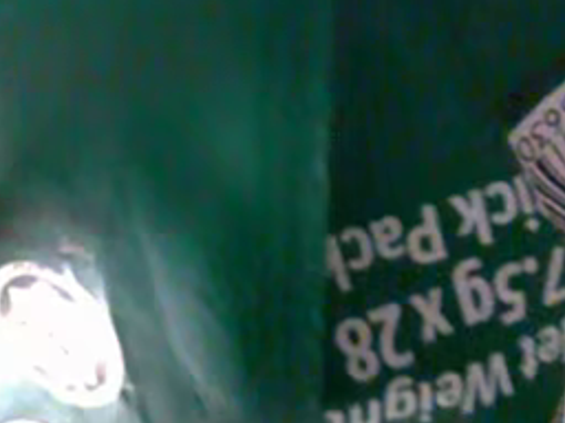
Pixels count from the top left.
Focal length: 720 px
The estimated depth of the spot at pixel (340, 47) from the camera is 52 millimetres.
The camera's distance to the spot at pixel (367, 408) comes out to 58 millimetres.
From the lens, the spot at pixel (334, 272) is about 54 millimetres away.
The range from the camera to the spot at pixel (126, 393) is 59 millimetres.
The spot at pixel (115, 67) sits 52 millimetres from the camera.
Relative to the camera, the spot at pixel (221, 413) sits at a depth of 58 millimetres.
